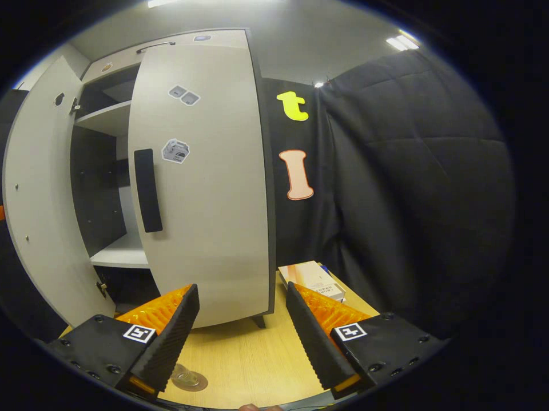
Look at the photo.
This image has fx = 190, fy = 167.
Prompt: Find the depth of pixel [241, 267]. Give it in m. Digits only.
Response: 0.372

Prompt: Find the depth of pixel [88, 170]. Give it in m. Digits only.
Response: 0.320

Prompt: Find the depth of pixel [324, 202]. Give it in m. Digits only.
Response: 1.085

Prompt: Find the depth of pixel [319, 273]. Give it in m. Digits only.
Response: 0.679

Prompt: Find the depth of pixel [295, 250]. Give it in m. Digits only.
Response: 1.041

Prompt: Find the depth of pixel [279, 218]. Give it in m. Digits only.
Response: 0.966

